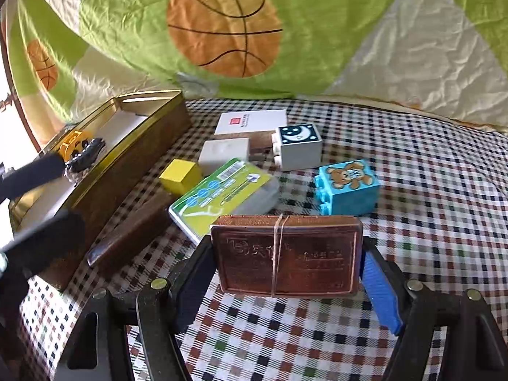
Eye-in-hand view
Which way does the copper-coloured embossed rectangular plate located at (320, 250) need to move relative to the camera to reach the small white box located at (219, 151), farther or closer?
farther
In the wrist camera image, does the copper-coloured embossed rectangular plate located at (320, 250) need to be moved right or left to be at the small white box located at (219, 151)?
left
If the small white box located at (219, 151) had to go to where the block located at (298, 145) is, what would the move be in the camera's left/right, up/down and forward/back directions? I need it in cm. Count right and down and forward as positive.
7.4, -0.3, -1.4
